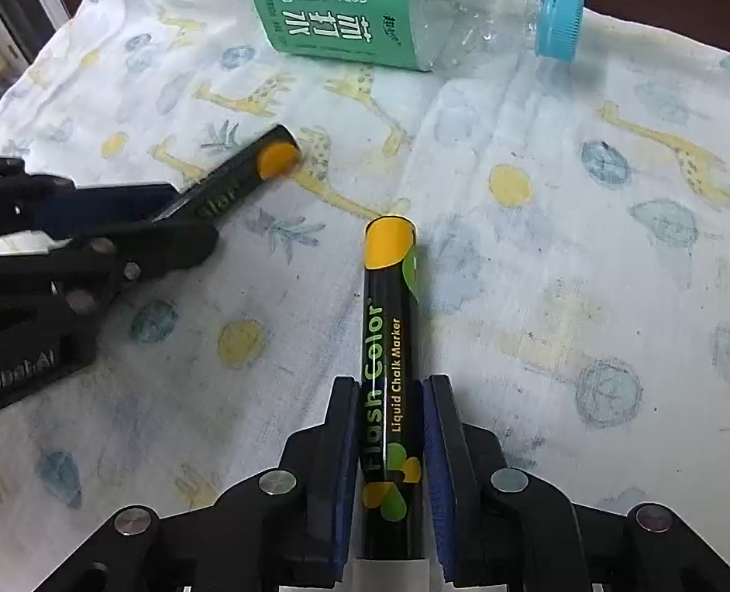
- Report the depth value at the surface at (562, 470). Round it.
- 11 centimeters.
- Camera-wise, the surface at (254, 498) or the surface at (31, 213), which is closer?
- The surface at (254, 498).
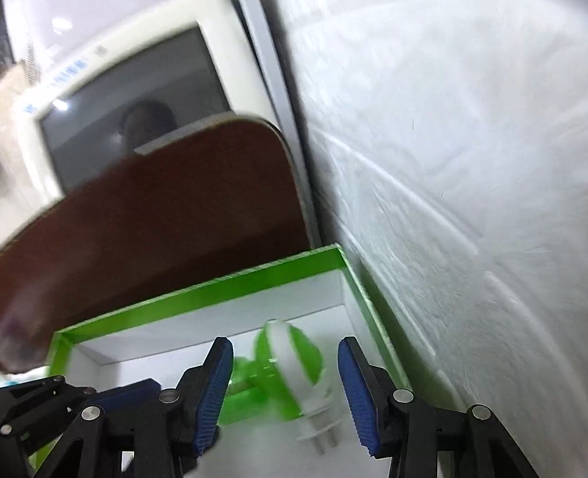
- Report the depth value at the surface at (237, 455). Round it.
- 14 centimeters.
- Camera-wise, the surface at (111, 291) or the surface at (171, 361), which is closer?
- The surface at (111, 291).
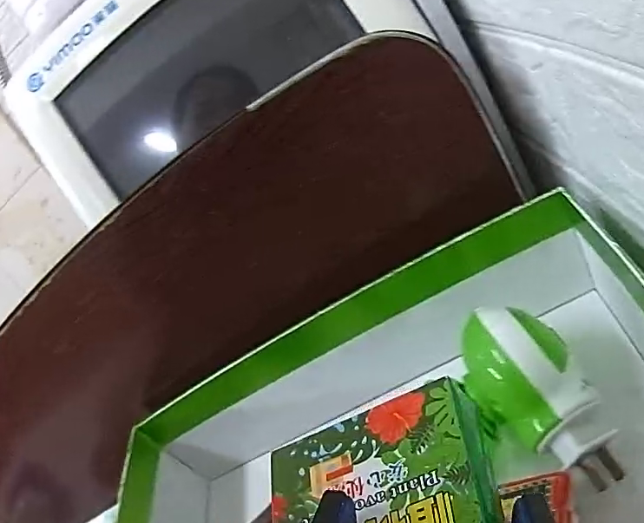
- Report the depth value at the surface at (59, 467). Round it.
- 32 centimeters.
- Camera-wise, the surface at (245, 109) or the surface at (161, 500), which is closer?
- The surface at (245, 109).
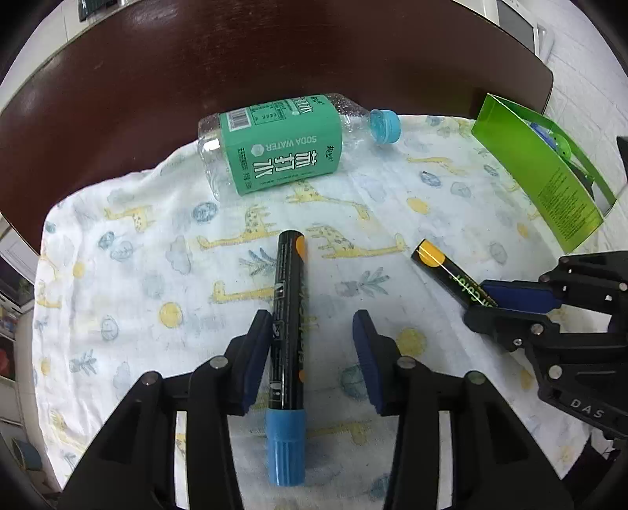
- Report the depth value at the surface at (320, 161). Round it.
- 15 centimeters.
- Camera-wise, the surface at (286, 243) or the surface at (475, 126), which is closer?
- The surface at (286, 243).
